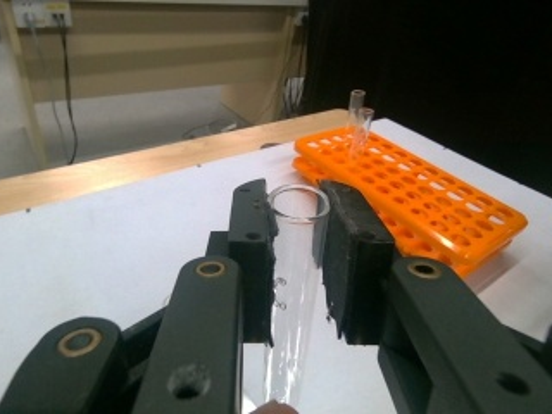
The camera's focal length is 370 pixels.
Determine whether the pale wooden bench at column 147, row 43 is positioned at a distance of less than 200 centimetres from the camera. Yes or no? Yes
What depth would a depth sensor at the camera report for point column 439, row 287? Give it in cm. Roughly 7.0 centimetres from the viewpoint.
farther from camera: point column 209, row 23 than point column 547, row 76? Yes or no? Yes
